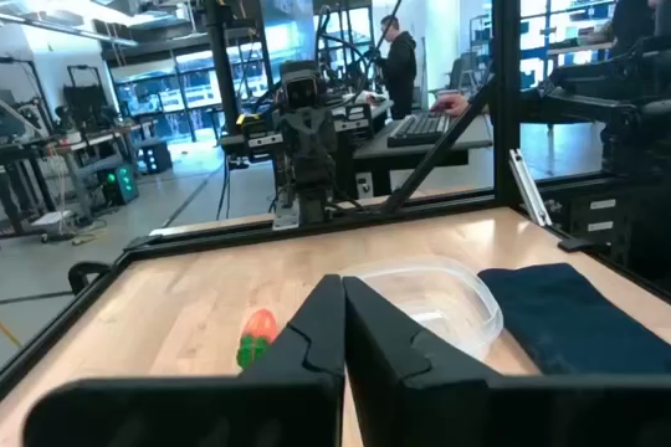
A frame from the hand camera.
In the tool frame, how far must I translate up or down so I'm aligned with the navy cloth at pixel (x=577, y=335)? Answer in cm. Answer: Down by 17.0 cm.
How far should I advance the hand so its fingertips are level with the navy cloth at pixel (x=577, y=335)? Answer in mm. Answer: 224 mm.
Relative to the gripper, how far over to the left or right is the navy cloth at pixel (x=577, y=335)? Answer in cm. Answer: Right by 24.3 cm.
